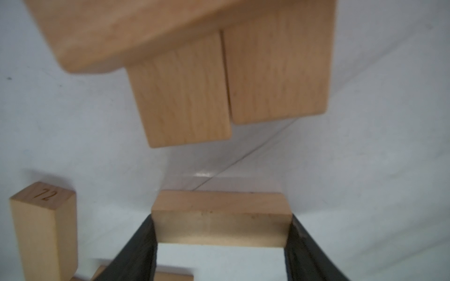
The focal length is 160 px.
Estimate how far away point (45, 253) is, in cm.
9.9
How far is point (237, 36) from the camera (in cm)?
4.3
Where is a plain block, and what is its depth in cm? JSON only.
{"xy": [204, 218], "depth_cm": 8.4}
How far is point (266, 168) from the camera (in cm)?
9.0
